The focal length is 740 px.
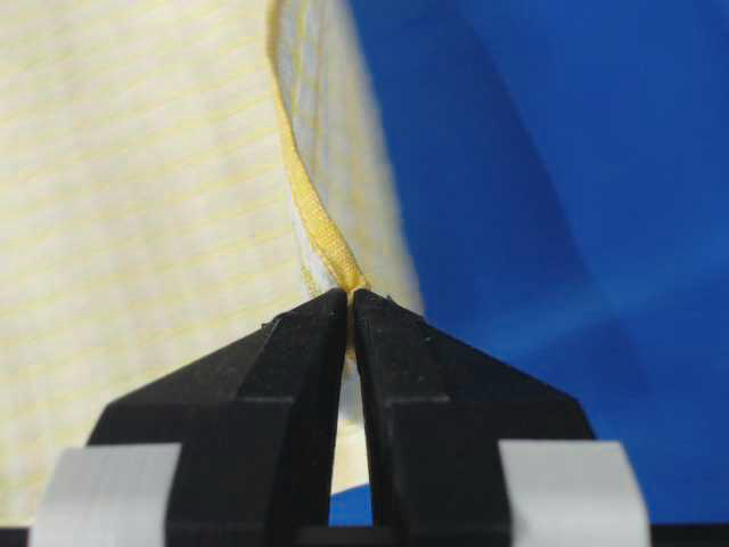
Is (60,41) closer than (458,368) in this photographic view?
No

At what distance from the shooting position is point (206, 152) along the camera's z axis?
0.294 metres

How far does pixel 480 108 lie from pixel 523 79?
21mm

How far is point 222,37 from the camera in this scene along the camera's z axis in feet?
1.006

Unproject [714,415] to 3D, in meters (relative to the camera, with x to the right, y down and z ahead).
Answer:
(0.117, 0.043, 0.243)

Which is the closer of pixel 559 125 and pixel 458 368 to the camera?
pixel 458 368

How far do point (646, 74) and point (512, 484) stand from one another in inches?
9.88

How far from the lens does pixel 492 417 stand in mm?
82

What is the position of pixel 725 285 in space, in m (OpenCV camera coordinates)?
(0.126, 0.001, 0.254)

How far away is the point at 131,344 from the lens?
0.906ft

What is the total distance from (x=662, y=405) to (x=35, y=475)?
0.221m

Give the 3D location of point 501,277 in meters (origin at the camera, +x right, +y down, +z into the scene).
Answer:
(0.052, -0.002, 0.269)

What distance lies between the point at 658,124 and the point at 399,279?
4.45 inches

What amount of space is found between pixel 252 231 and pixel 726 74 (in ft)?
0.612

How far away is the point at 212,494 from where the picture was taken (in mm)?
69

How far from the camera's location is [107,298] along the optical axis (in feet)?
0.930

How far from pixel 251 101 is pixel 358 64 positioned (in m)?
0.047

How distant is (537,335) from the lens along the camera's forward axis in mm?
260

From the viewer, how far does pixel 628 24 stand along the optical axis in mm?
290

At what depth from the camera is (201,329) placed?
0.273 metres
